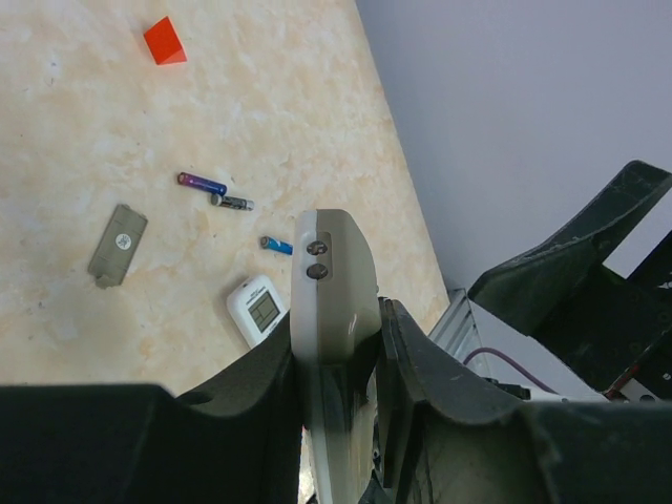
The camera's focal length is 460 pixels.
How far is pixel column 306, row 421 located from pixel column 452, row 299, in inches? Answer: 28.2 inches.
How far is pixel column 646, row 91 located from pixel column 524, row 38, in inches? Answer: 7.0 inches.
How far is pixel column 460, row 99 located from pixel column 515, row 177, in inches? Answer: 5.9 inches.
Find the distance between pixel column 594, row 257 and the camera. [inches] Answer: 8.1 inches.
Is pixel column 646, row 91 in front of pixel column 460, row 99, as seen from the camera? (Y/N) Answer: Y.
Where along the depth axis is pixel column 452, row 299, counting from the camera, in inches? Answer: 31.3 inches.
